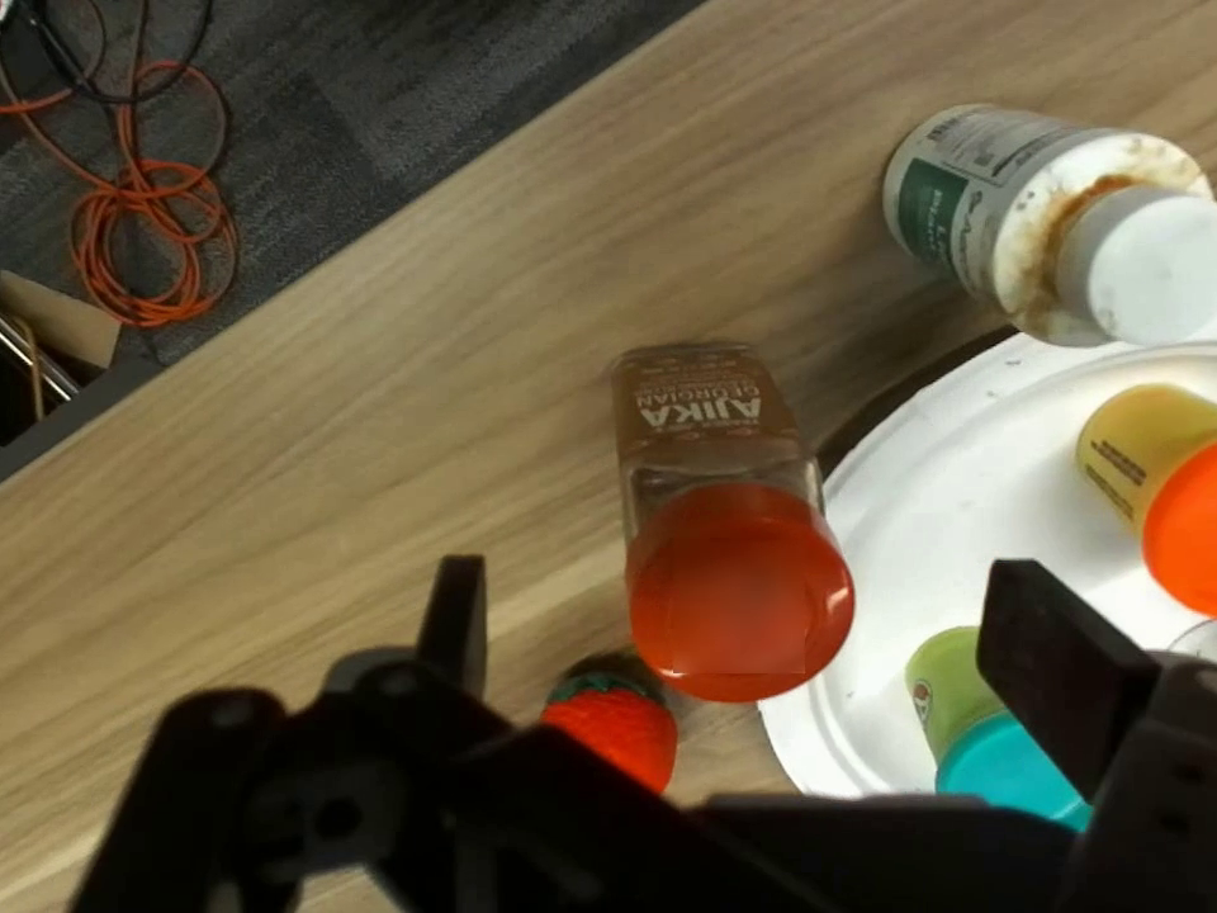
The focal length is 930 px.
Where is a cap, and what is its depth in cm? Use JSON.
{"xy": [1151, 251], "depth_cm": 16.0}
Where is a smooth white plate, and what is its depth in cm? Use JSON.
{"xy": [955, 492], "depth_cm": 28.4}
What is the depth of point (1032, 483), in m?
0.283
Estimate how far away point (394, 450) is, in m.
0.285
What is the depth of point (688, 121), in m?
0.243
